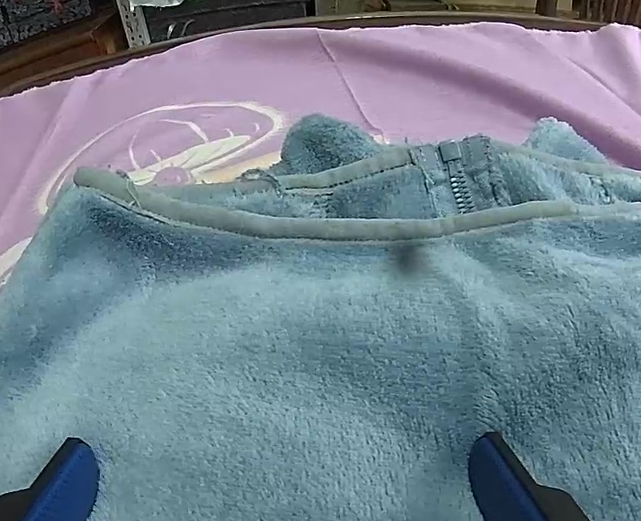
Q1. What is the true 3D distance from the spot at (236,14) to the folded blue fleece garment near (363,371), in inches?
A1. ~43.8 inches

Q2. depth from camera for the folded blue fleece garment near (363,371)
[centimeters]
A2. ~12.4 centimeters

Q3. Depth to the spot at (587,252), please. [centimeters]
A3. ~14.5 centimeters

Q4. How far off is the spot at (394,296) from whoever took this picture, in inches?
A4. ~5.4 inches

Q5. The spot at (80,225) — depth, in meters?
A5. ~0.146 meters

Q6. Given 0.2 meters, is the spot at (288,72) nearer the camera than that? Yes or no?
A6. no

